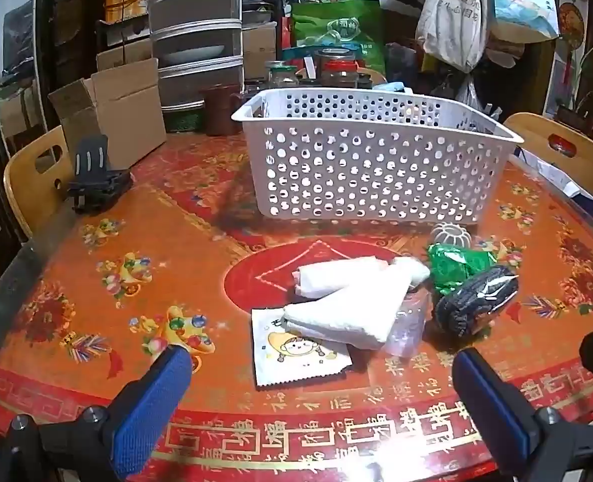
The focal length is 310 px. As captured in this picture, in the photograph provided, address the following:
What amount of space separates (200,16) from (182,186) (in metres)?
0.445

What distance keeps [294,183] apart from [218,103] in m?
0.414

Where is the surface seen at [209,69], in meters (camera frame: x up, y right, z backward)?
(0.401, -0.210, -0.625)

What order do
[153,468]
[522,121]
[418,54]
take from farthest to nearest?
[418,54] > [522,121] > [153,468]

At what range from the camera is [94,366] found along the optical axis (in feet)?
0.647

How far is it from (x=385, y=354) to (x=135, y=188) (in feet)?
1.463

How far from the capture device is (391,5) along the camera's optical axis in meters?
1.114

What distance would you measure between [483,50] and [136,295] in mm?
1122

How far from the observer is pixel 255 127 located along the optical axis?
0.885 ft

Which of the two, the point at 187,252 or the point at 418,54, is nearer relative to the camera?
the point at 187,252

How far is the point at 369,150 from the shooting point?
0.272 meters

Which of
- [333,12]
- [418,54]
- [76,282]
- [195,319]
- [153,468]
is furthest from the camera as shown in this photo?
[418,54]

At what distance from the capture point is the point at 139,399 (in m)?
0.072

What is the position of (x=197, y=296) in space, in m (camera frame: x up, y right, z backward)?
(-0.048, -0.088, -0.262)

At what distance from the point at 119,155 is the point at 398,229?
0.490 metres

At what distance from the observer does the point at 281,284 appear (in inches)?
10.70

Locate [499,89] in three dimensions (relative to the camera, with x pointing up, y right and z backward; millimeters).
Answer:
(611, 772, -909)

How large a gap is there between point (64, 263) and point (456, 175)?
0.460 m

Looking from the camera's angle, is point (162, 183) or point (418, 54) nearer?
point (162, 183)

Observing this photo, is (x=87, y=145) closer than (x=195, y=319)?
No

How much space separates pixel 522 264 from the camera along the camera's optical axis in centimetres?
27.6

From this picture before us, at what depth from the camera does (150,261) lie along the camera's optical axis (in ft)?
0.991

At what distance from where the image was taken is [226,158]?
524 mm
